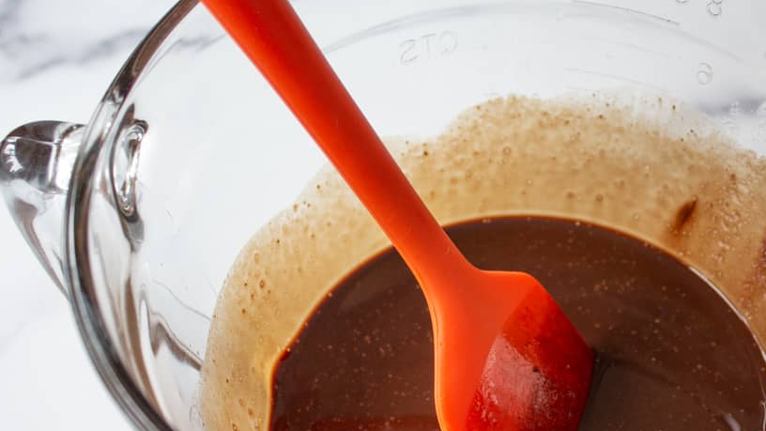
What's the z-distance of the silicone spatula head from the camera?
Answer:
Estimated at 46.5 centimeters.
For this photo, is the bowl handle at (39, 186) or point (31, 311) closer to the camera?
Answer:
Going with the bowl handle at (39, 186).
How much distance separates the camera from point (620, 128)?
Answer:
That's 52.6 centimeters.
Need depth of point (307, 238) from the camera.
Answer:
51.4 centimeters.
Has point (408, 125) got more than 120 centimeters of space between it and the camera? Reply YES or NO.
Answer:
NO
